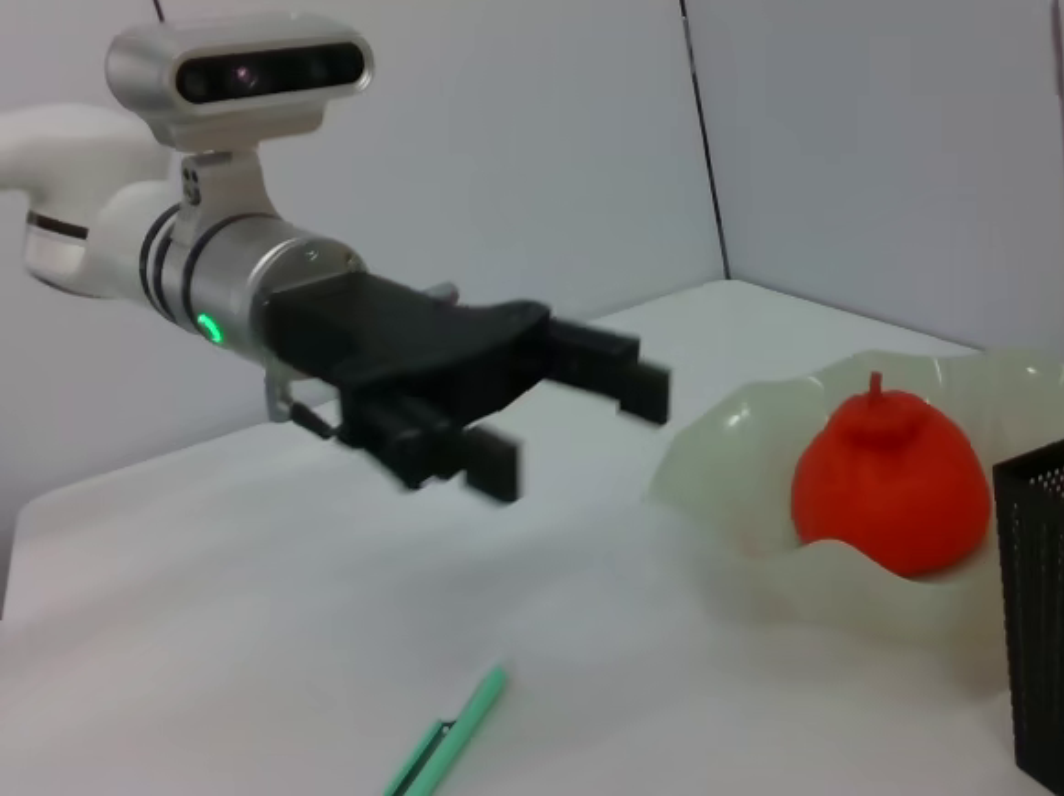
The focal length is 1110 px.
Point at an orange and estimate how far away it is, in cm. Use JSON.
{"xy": [890, 485], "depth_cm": 47.5}
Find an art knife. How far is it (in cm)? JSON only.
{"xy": [449, 743], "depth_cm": 42.9}
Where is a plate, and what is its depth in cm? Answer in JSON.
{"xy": [733, 469], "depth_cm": 55.2}
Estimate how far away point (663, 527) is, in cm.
57.5
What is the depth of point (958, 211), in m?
0.699
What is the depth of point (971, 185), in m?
0.681
